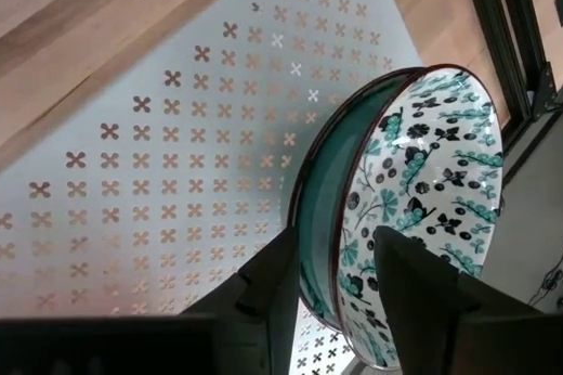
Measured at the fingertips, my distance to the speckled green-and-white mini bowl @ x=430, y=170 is 0.10 m.
